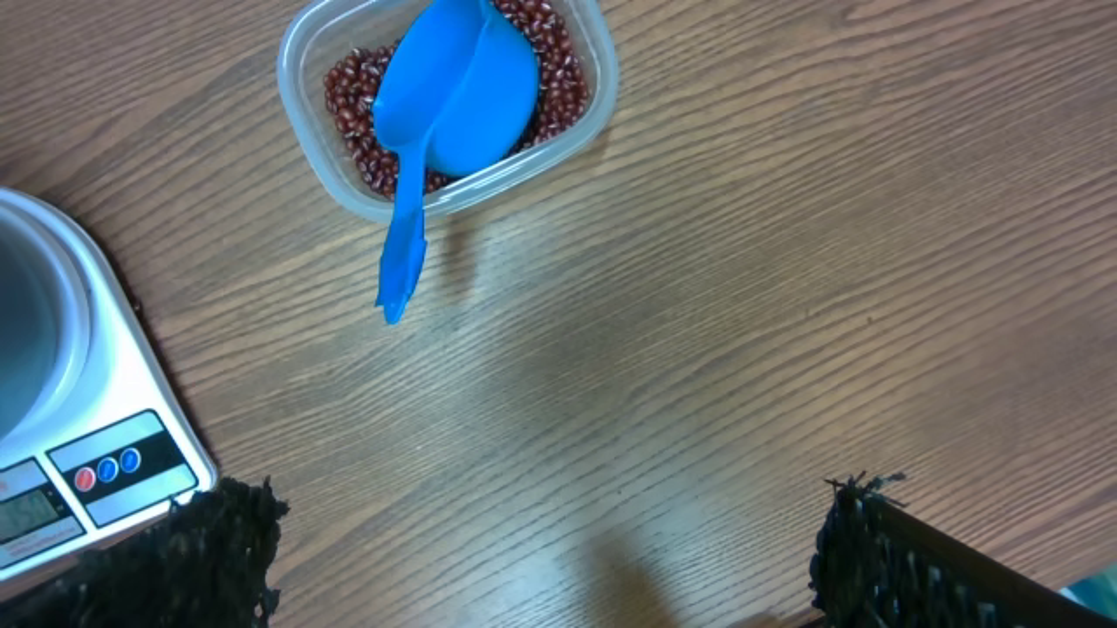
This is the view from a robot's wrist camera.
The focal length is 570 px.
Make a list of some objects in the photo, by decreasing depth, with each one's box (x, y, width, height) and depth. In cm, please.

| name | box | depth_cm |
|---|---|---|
| white digital kitchen scale | [0, 188, 216, 395] | 33.0 |
| clear plastic bowl | [278, 0, 342, 222] | 27.8 |
| blue plastic scoop | [372, 0, 167, 324] | 25.4 |

